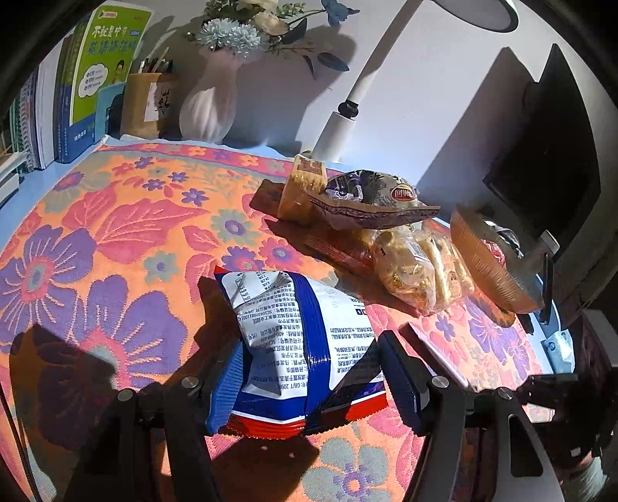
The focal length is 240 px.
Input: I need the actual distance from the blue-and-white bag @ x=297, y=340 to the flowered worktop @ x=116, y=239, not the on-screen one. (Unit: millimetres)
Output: 160 mm
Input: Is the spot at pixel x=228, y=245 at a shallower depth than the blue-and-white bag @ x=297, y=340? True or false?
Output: False.
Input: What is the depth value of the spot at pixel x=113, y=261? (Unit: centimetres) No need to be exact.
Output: Around 13 cm.
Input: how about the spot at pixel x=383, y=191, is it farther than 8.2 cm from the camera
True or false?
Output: True.
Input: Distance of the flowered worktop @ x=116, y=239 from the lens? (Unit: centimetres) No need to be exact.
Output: The flowered worktop @ x=116, y=239 sits about 14 cm away.
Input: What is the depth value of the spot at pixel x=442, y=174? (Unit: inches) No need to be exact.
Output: 20 in.
